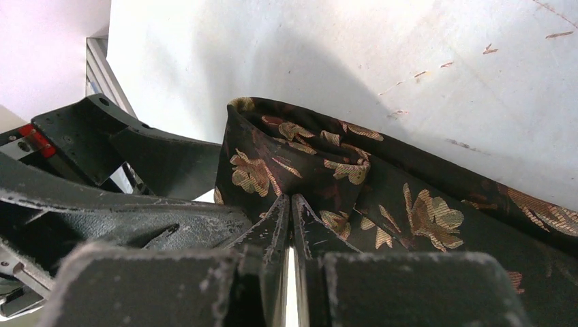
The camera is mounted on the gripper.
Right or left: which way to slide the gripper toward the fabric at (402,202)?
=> right
